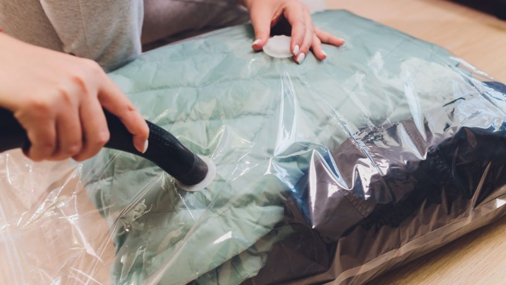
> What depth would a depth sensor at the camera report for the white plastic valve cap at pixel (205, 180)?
About 60.9 centimeters from the camera.
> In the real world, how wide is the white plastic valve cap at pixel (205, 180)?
My estimate is 4.8 centimeters.
